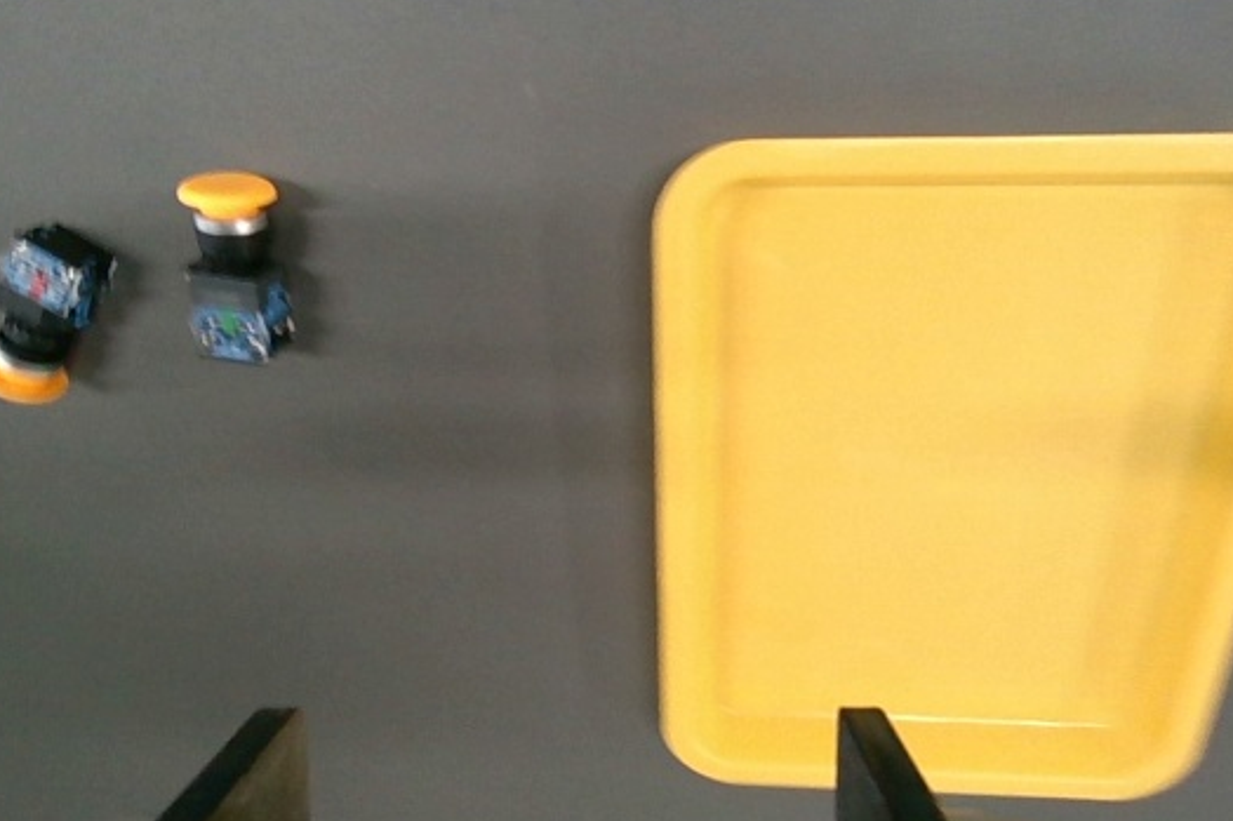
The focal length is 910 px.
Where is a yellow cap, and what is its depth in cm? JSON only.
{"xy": [217, 194], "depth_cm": 37.8}
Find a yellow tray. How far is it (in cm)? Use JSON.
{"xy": [987, 386], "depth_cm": 40.6}
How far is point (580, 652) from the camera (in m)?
0.496
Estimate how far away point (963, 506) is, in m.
0.433
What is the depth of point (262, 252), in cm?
40.1
